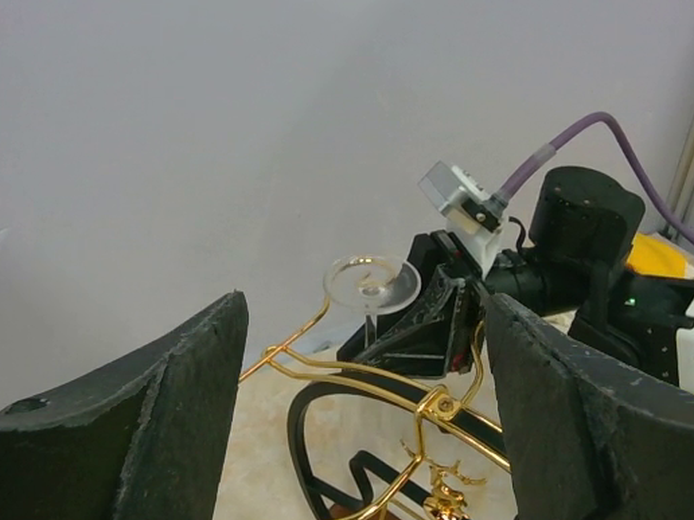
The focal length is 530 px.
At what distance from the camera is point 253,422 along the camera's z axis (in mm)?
618

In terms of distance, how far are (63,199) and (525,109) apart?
544mm

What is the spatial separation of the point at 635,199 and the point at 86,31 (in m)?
0.457

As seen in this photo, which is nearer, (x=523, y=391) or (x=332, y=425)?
(x=523, y=391)

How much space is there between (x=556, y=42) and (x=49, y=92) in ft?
1.828

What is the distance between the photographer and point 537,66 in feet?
2.082

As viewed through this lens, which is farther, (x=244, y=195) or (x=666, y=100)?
(x=666, y=100)

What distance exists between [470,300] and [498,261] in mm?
48

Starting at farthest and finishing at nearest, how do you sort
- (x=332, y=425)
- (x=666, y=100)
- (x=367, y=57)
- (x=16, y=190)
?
(x=666, y=100)
(x=332, y=425)
(x=367, y=57)
(x=16, y=190)

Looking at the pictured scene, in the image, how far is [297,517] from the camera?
523 mm

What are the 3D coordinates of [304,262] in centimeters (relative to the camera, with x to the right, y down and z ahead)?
(-5.3, 0.3, 66.2)

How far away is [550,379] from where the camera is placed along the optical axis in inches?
3.75

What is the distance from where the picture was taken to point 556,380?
0.093m

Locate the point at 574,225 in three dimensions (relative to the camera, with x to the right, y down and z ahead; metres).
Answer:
(0.161, -0.025, 0.365)

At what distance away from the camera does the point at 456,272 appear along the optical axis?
362 mm

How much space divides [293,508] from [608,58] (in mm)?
665

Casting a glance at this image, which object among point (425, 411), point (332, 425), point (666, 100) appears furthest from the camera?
point (666, 100)

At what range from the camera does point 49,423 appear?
6.4 centimetres

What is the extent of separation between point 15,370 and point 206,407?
0.585m

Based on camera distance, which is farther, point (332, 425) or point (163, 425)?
point (332, 425)

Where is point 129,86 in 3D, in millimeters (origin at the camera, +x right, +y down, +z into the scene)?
(-198, -159, 477)

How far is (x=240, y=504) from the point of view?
21.18 inches

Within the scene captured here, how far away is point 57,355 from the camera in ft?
1.963
